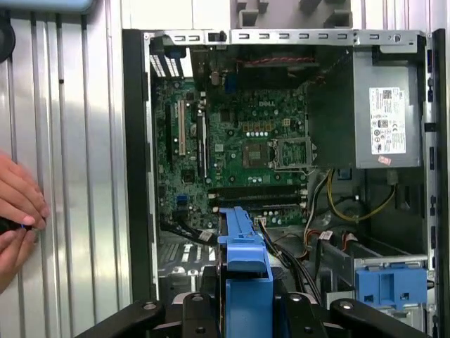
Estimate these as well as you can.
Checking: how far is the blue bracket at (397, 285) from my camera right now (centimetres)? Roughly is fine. 32 cm
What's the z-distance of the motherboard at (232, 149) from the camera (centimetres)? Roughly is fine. 46 cm
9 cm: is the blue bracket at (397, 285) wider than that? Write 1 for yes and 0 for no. 0
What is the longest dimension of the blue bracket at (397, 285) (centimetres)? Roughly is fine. 8 cm
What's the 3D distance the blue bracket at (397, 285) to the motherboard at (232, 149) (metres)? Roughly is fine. 0.29 m
